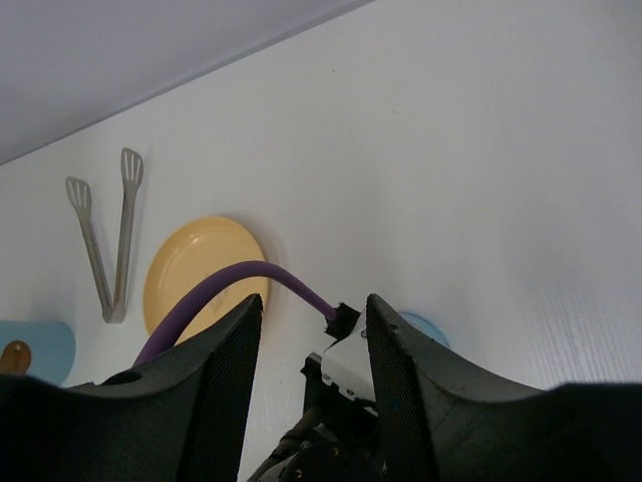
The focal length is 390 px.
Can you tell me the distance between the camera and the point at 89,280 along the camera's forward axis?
63.0 cm

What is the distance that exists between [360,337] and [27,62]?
0.681m

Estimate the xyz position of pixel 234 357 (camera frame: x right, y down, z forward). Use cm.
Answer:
(-2.2, 2.8, 9.8)

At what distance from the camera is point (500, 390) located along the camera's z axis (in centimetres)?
6.5

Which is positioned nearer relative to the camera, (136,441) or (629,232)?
(136,441)

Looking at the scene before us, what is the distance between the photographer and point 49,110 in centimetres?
70.0

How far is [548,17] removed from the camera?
442 millimetres

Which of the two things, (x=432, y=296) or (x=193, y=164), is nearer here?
(x=432, y=296)

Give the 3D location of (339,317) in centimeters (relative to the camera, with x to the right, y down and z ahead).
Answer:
(1.2, 4.6, 24.8)

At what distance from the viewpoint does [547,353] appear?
0.367 m

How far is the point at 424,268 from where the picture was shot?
0.430 meters

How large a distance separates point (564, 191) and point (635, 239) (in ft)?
0.246

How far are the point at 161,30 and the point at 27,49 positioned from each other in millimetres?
199

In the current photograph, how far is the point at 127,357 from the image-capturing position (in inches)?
22.12

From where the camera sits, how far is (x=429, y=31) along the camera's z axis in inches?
19.56

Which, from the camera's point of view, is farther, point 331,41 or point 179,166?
point 179,166

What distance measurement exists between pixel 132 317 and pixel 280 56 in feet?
1.459

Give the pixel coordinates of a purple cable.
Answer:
[225,276]
